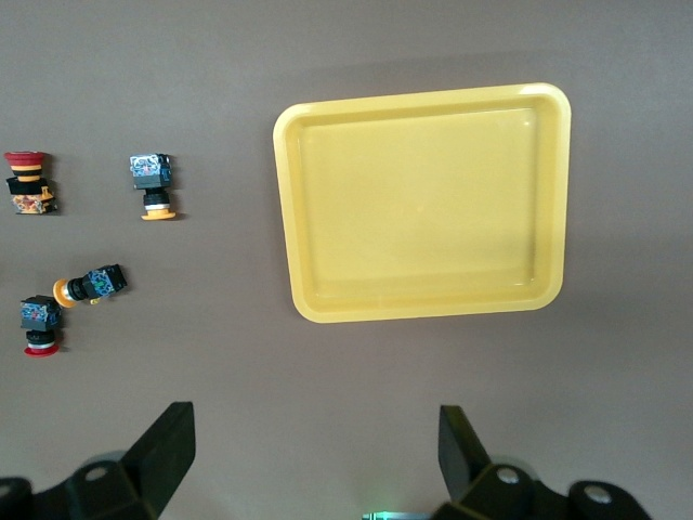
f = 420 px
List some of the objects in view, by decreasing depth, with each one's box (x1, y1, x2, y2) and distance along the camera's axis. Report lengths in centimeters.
- blue black toy figure: [21, 295, 61, 358]; 54.3 cm
- blue black toy figure: [53, 264, 127, 308]; 52.6 cm
- yellow plastic tray: [274, 83, 571, 323]; 51.2 cm
- blue black toy figure: [130, 154, 175, 221]; 49.1 cm

